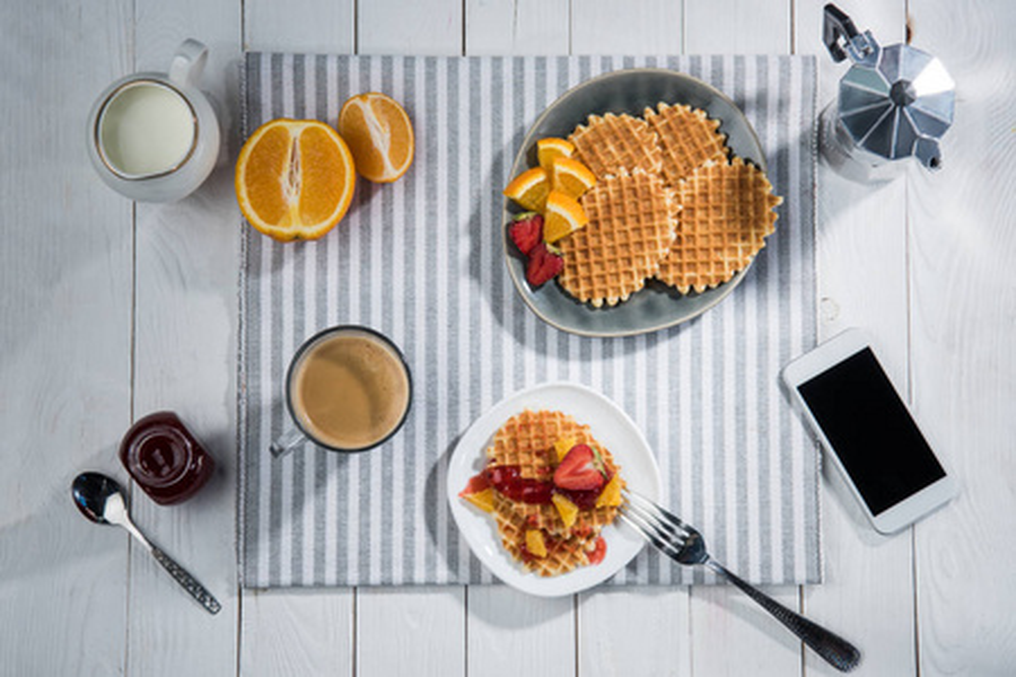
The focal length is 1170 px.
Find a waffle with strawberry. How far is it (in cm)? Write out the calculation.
Pixel: (549, 490)
Edge pixels: (524, 411), (570, 569)
Span in the image = √((570 − 524)² + (569 − 411)²) = 165 px
True span ≈ 10.7 cm
Distance = focal length × true span / span in the image = 1170 × 10.7 / 165 = 75.9 cm
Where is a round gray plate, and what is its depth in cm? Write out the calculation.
Pixel: (563, 125)
Edge pixels: (592, 335), (655, 68)
Span in the image = √((655 − 592)² + (335 − 68)²) = 274 px
True span ≈ 18.0 cm
Distance = focal length × true span / span in the image = 1170 × 18.0 / 274 = 76.9 cm
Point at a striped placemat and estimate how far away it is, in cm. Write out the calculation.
Pixel: (502, 344)
Edge pixels: (244, 317), (804, 348)
Span in the image = √((804 − 244)² + (348 − 317)²) = 561 px
True span ≈ 37.8 cm
Distance = focal length × true span / span in the image = 1170 × 37.8 / 561 = 78.8 cm
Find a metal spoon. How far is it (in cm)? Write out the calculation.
Pixel: (114, 511)
Edge pixels: (75, 477), (217, 610)
Span in the image = √((217 − 75)² + (610 − 477)²) = 195 px
True span ≈ 13.1 cm
Distance = focal length × true span / span in the image = 1170 × 13.1 / 195 = 78.6 cm
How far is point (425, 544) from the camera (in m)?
0.793
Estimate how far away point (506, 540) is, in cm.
76.9
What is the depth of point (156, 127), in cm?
75.9
